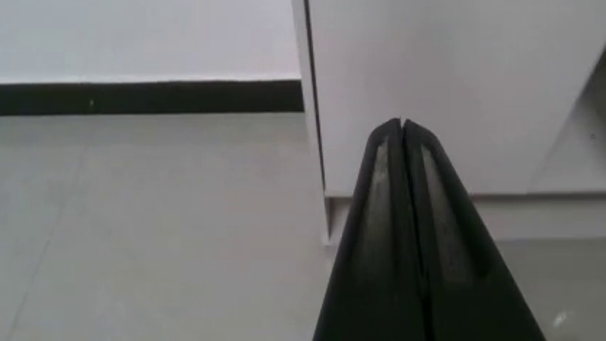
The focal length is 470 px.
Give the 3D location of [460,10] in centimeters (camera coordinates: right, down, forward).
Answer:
(10.8, -10.9, 30.8)

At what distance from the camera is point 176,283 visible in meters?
0.607

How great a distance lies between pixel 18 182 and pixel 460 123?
2.026ft

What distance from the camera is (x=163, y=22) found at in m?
0.624

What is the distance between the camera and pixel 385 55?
342mm

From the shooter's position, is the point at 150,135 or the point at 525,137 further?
the point at 150,135

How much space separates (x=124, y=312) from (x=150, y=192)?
6.37 inches

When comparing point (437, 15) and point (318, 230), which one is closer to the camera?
point (437, 15)

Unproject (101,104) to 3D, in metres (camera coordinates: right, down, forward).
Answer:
(-0.294, -0.097, 0.728)

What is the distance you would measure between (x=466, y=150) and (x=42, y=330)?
1.731 ft

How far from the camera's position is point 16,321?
604 mm

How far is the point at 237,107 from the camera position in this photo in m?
0.717

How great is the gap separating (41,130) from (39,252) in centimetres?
20.1

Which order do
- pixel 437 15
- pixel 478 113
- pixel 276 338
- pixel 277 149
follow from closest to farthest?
1. pixel 437 15
2. pixel 478 113
3. pixel 276 338
4. pixel 277 149

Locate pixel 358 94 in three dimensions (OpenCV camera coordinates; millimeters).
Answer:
(45, -61, 377)

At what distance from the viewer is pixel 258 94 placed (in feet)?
2.287

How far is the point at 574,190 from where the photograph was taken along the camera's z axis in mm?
485

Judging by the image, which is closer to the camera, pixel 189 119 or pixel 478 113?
pixel 478 113

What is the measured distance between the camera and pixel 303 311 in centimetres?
57.4

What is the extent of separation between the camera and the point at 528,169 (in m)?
0.446

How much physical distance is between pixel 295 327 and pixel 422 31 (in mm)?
384

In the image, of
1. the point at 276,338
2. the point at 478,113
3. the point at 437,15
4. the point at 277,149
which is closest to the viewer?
the point at 437,15
